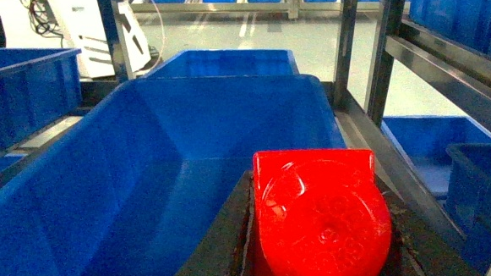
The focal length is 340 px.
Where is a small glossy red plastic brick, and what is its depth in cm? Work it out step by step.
Position in the image: (317, 223)
Endpoints: (256, 222), (391, 221)
Apparent size = sqrt((391 - 256)^2 + (222 - 221)^2) = 135 px
Actual size ≈ 2.8 cm
Depth = focal length * actual size / apparent size = 340 * 2.8 / 135 = 7.1 cm
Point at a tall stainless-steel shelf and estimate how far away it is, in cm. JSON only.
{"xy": [389, 46], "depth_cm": 93.5}
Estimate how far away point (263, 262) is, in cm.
7.3
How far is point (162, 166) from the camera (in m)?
0.630
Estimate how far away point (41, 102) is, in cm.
89.0
